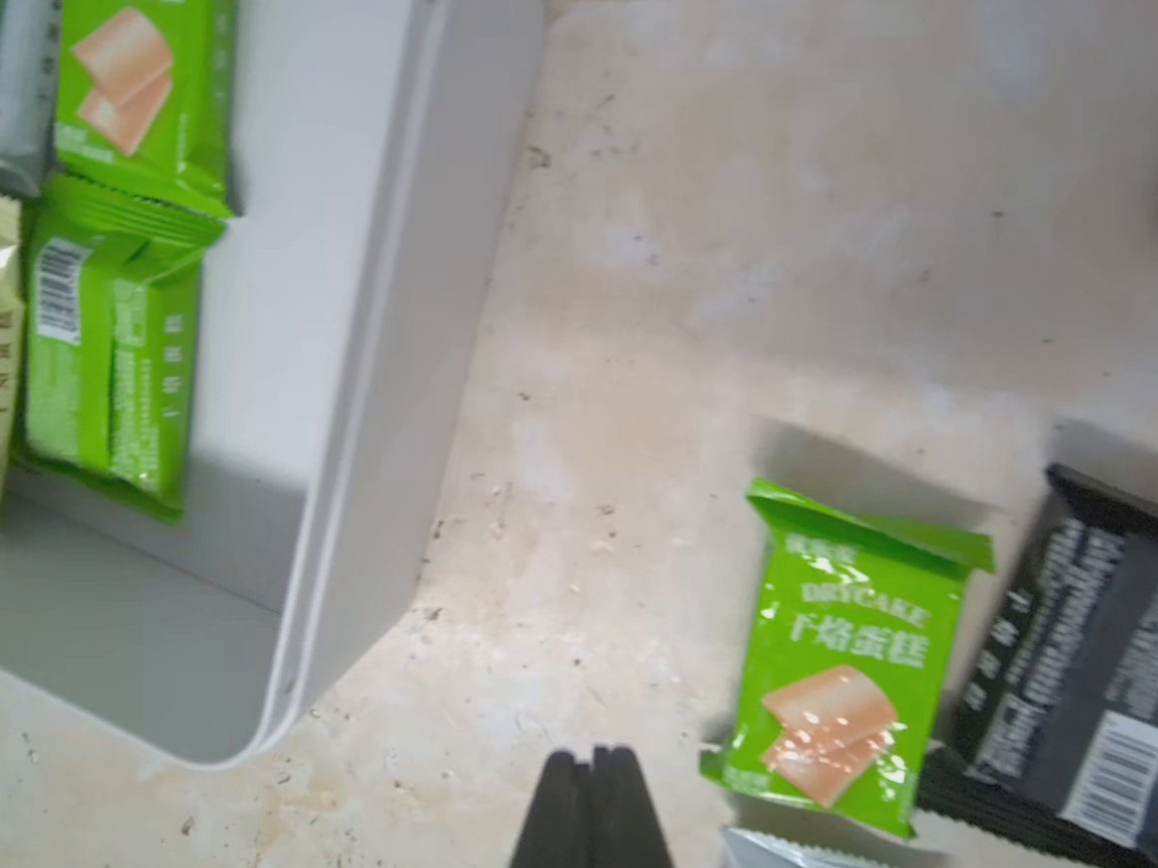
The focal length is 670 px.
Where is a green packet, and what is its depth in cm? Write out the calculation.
Pixel: (859, 604)
Edge pixels: (802, 806), (873, 516)
Span in the image = √((873 − 802)² + (806 − 516)²) = 299 px
Physical span ≈ 6.7 cm
Distance from the camera = focal length × physical span / span in the image = 670 × 6.7 / 299 = 15.0 cm
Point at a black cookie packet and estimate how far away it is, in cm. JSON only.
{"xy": [1151, 616], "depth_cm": 13.7}
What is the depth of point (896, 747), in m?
0.152
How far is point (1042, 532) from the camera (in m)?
0.146
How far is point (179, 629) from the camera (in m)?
0.180
